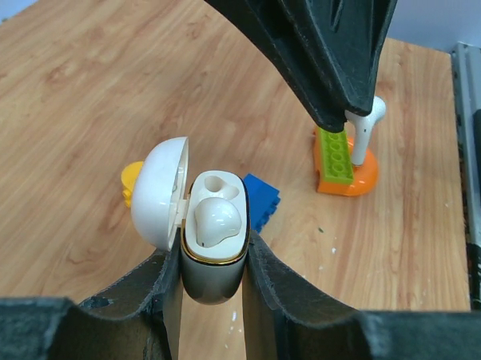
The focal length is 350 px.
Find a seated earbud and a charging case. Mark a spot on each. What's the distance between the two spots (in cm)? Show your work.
Seated earbud: pixel (216, 213), depth: about 10.8 cm
Charging case: pixel (164, 207), depth: about 10.1 cm
Gap in the image plane: about 1.5 cm
Depth gap = 10.8 - 10.1 = 0.7 cm
Straight-line distance = sqrt(gap in the image plane^2 + depth gap^2) = sqrt(1.5^2 + 0.7^2) = 1.7 cm
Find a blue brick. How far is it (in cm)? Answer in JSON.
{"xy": [263, 193], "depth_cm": 34.9}
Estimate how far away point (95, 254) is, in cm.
33.0
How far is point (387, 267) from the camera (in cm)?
35.0
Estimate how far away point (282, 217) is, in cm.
37.4
